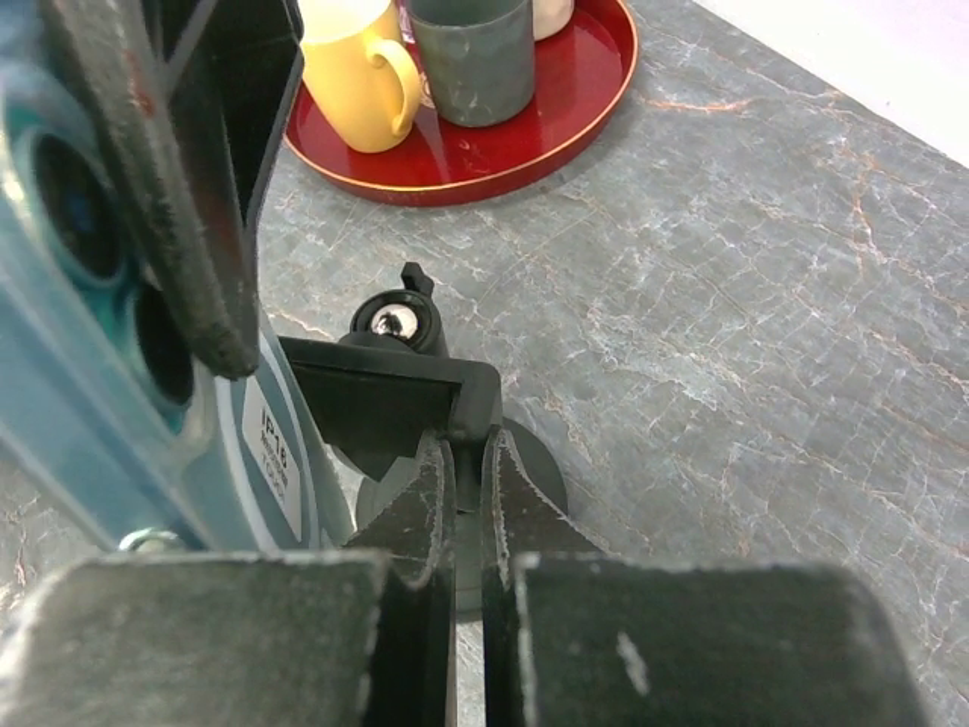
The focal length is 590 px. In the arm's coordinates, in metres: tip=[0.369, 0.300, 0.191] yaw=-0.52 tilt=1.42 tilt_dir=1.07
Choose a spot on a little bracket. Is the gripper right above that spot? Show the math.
Little bracket: pixel (380, 400)
Where the gripper would land: (520, 589)
Gap right in the picture ≈ -0.027 m
Gap up in the picture ≈ 0.018 m
Picture right, in the arm's axes = (cos(yaw), sin(yaw)) = (cos(-0.52), sin(-0.52)) = (0.868, -0.497)
Picture up, in the arm's axes = (-sin(yaw), cos(yaw)) = (0.497, 0.868)
Move = gap right * picture right + gap up * picture up = -0.027 * (0.868, -0.497) + 0.018 * (0.497, 0.868) = (-0.014, 0.029) m
Target = tip + move = (0.369, 0.300) + (-0.014, 0.029) = (0.355, 0.329) m
Length of the move = sqrt((-0.014)^2 + 0.029^2) = 0.032 m
Lined up (within 0.02 m)? 0.032 >= 0.02, so no
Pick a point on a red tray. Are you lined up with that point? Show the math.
Red tray: pixel (515, 152)
Where the gripper would land: (520, 589)
Gap right in the picture ≈ 0.010 m
Gap up in the picture ≈ 0.313 m
Picture right, in the arm's axes = (cos(yaw), sin(yaw)) = (cos(-0.52), sin(-0.52)) = (0.868, -0.497)
Picture up, in the arm's axes = (-sin(yaw), cos(yaw)) = (0.497, 0.868)
Move = gap right * picture right + gap up * picture up = 0.010 * (0.868, -0.497) + 0.313 * (0.497, 0.868) = (0.164, 0.267) m
Target = tip + move = (0.369, 0.300) + (0.164, 0.267) = (0.533, 0.567) m
Length of the move = sqrt(0.164^2 + 0.267^2) = 0.313 m
Lined up (within 0.02 m)? 0.313 >= 0.02, so no
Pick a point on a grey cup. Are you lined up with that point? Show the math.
Grey cup: pixel (473, 62)
Where the gripper would land: (520, 589)
Gap right in the picture ≈ -0.015 m
Gap up in the picture ≈ 0.336 m
Picture right, in the arm's axes = (cos(yaw), sin(yaw)) = (cos(-0.52), sin(-0.52)) = (0.868, -0.497)
Picture up, in the arm's axes = (-sin(yaw), cos(yaw)) = (0.497, 0.868)
Move = gap right * picture right + gap up * picture up = -0.015 * (0.868, -0.497) + 0.336 * (0.497, 0.868) = (0.154, 0.299) m
Target = tip + move = (0.369, 0.300) + (0.154, 0.299) = (0.523, 0.599) m
Length of the move = sqrt(0.154^2 + 0.299^2) = 0.336 m
Lined up (within 0.02 m)? 0.336 >= 0.02, so no
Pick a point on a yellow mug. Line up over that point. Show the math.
Yellow mug: pixel (352, 78)
Where the gripper would land: (520, 589)
Gap right in the picture ≈ -0.097 m
Gap up in the picture ≈ 0.320 m
Picture right, in the arm's axes = (cos(yaw), sin(yaw)) = (cos(-0.52), sin(-0.52)) = (0.868, -0.497)
Picture up, in the arm's axes = (-sin(yaw), cos(yaw)) = (0.497, 0.868)
Move = gap right * picture right + gap up * picture up = -0.097 * (0.868, -0.497) + 0.320 * (0.497, 0.868) = (0.075, 0.326) m
Target = tip + move = (0.369, 0.300) + (0.075, 0.326) = (0.444, 0.626) m
Length of the move = sqrt(0.075^2 + 0.326^2) = 0.335 m
Lined up before the move (within 0.02 m)? 0.335 >= 0.02, so no
